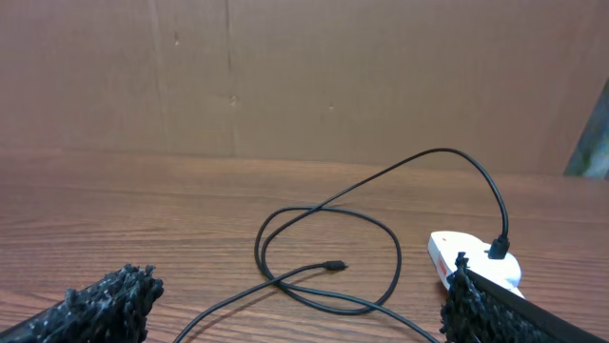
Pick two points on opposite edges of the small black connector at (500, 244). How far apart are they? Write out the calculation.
True span ≈ 2.3 cm
Edge pixels: (494, 258), (504, 236)
Span in the image = √((504 - 494)² + (258 - 236)²) = 24 px
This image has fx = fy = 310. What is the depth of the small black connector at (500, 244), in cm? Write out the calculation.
Depth = focal length × true span / span in the image = 310 × 2.3 / 24 = 29.7 cm
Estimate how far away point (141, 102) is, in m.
0.623
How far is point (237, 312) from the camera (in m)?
0.303
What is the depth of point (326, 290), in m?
0.331
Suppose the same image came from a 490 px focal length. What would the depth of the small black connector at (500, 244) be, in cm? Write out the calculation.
Depth = focal length × true span / span in the image = 490 × 2.3 / 24 = 47.0 cm
